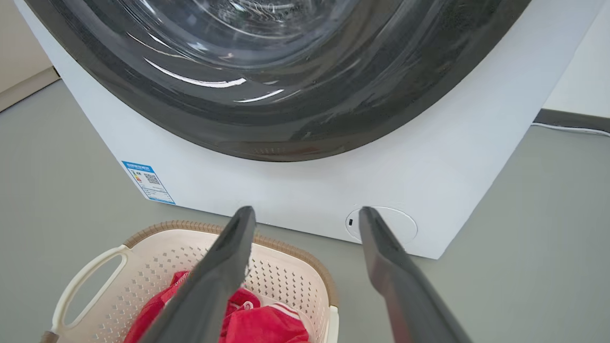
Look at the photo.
Please report the distance between the lens and the spot at (353, 280). Answer: 438mm
distance camera the spot at (567, 56) Answer: 188mm
From this vantage point, how far off is the spot at (178, 40)? Answer: 277mm
Please report the distance between the lens and the spot at (410, 178). Answer: 324mm
What distance separates the spot at (179, 201) from the camera? Answer: 541mm
